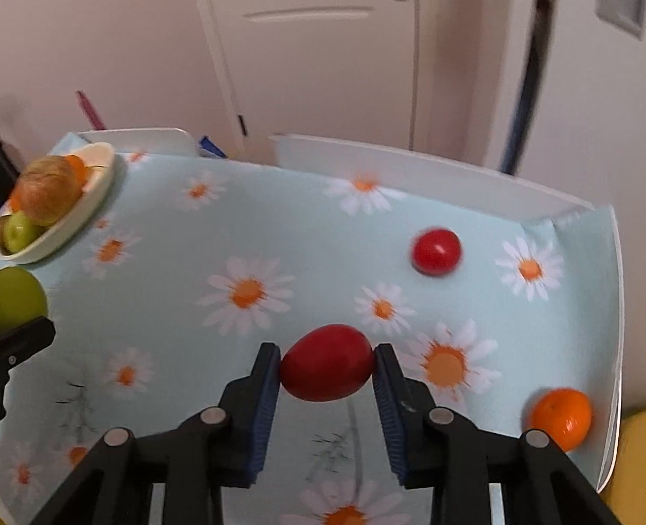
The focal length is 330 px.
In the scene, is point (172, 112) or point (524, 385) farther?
point (172, 112)

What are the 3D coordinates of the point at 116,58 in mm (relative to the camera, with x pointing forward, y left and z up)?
(729, 651, 648)

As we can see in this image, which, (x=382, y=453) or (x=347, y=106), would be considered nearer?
(x=382, y=453)

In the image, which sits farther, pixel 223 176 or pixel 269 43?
pixel 269 43

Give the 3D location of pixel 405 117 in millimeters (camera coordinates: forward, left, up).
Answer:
(1065, -294, 521)

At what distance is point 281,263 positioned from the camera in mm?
226

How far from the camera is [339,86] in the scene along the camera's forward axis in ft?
3.501

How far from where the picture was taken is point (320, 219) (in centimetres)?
24.7

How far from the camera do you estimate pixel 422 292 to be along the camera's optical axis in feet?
0.658

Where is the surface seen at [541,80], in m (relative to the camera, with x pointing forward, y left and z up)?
(0.192, -0.177, 0.150)

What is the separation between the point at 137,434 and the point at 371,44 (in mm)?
1130

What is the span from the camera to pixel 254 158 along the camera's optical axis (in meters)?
1.524

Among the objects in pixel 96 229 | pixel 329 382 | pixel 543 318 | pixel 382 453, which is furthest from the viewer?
pixel 96 229

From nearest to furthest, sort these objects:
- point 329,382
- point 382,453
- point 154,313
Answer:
point 329,382 → point 382,453 → point 154,313

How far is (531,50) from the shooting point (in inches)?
7.10

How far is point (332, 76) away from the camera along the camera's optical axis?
3.413 ft

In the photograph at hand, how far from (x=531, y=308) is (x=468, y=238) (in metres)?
0.069

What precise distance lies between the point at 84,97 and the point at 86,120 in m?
0.391

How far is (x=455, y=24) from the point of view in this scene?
723mm

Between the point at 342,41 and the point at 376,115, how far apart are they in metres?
0.307

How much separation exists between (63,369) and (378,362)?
237mm

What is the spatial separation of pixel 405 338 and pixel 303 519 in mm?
116

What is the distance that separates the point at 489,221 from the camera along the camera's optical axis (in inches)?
9.00
